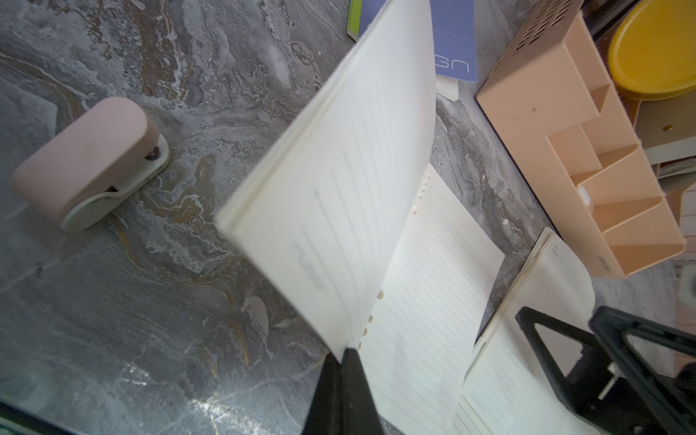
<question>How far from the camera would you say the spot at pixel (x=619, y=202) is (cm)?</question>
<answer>33 cm</answer>
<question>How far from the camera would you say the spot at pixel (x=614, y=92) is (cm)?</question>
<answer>27 cm</answer>
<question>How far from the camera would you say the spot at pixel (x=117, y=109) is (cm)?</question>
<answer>12 cm</answer>
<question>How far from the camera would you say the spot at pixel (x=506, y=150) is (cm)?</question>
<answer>33 cm</answer>
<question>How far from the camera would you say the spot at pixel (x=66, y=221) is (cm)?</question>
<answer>12 cm</answer>
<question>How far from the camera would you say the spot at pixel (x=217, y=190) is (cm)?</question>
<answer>16 cm</answer>
